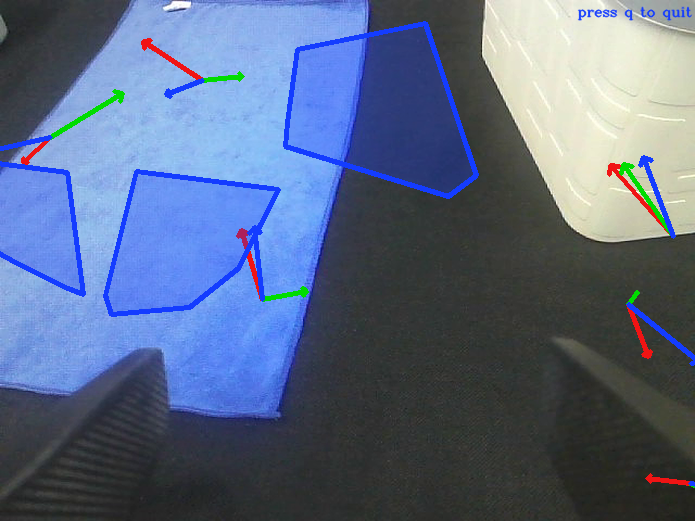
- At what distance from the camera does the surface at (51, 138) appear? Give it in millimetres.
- Roughly 568 millimeters.
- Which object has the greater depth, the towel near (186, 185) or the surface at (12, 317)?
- That would be the towel near (186, 185).
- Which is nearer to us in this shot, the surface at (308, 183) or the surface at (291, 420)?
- It looks like the surface at (291, 420) is nearer.
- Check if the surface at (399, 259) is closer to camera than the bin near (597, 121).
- No
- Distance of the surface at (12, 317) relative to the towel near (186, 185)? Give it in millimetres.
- roughly 180 millimeters
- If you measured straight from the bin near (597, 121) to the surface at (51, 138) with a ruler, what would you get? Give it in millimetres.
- Somewhere around 516 millimeters.
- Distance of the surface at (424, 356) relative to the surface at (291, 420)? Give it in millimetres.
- Roughly 104 millimeters.
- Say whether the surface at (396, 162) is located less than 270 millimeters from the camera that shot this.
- No
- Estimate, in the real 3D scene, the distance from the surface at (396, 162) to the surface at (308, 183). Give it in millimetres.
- Roughly 88 millimeters.
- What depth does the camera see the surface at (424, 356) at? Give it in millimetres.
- Estimated at 396 millimeters.
